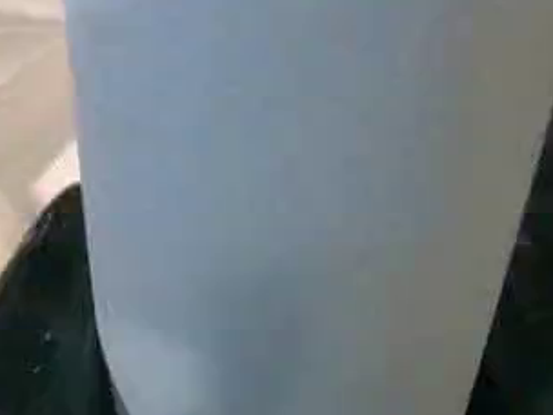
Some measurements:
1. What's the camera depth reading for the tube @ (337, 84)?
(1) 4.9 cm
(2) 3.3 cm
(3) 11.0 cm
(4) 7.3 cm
1
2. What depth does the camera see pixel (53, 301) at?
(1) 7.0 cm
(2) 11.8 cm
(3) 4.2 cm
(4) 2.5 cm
1
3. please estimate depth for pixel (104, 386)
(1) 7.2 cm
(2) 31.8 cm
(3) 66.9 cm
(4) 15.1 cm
1
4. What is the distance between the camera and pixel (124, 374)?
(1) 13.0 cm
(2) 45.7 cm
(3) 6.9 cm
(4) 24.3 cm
3
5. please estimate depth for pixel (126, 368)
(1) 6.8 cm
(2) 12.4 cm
1
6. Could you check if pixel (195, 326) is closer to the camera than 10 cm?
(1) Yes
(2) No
1
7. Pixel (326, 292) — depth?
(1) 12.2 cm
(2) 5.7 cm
2
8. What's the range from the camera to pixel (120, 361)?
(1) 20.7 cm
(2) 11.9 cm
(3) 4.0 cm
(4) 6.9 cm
4
